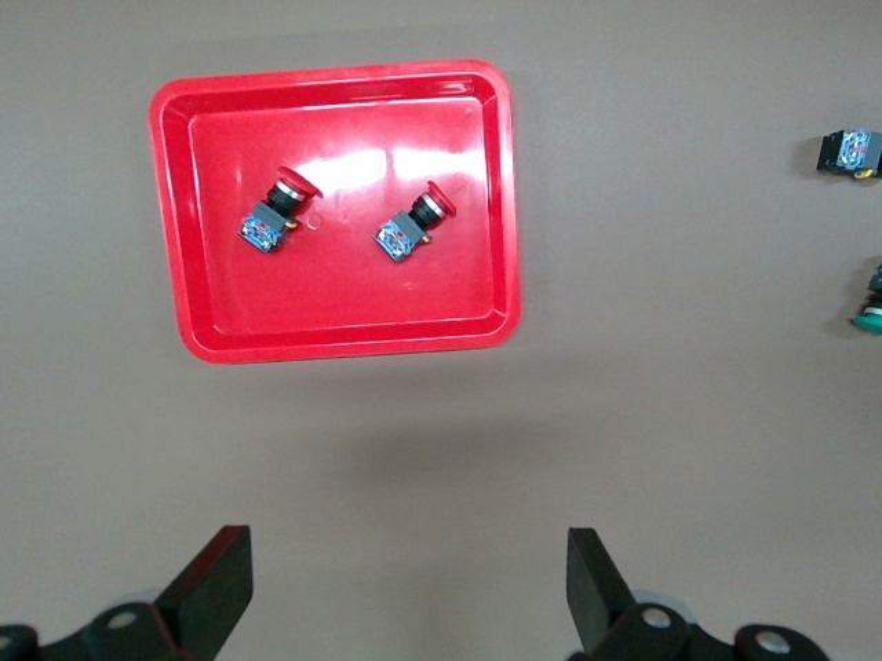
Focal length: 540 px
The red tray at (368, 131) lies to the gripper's left.
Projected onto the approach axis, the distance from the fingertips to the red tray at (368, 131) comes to 14.5 inches.
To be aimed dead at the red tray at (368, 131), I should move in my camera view up.
